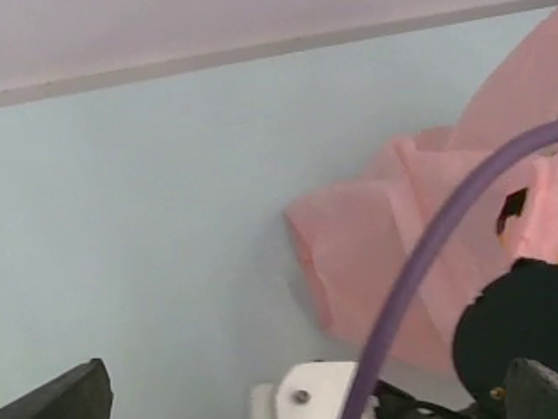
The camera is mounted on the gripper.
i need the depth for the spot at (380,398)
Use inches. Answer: 12.0
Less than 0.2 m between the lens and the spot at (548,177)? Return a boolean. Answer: False
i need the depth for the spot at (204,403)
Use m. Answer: 0.491
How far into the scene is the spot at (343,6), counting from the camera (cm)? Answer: 78.0
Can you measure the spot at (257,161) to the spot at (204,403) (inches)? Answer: 9.6
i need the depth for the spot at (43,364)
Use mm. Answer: 489
